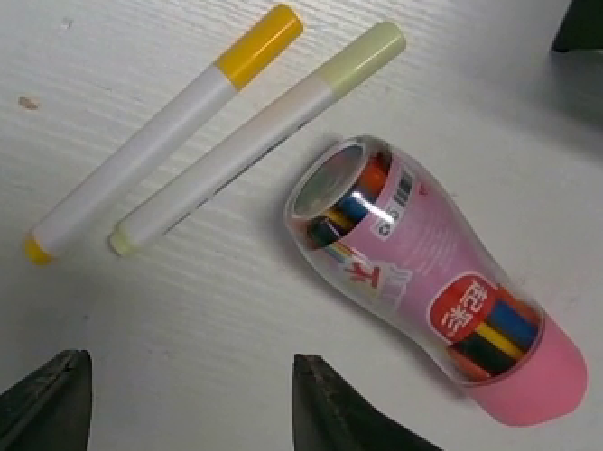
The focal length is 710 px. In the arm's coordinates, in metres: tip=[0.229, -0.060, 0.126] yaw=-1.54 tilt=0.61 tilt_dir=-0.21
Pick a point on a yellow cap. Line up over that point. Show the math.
Yellow cap: at (282, 26)
Going straight down, the gripper lands at: (152, 244)
Offset right in the image ≈ 0.045 m
Offset up in the image ≈ 0.075 m
Image right, in the arm's axes = (cos(yaw), sin(yaw)) = (cos(-1.54), sin(-1.54)) = (0.031, -1.000)
Image up, in the arm's axes = (-sin(yaw), cos(yaw)) = (1.000, 0.031)
Move = offset right × image right + offset up × image up = 0.045 × (0.031, -1.000) + 0.075 × (1.000, 0.031) = (0.076, -0.043) m
New position = tip + move = (0.229, -0.060) + (0.076, -0.043) = (0.305, -0.103) m
Length of the move = √(0.076² + (-0.043)²) = 0.087 m
Lined up to begin with (within 0.02 m)? 0.087 ≥ 0.02, so no
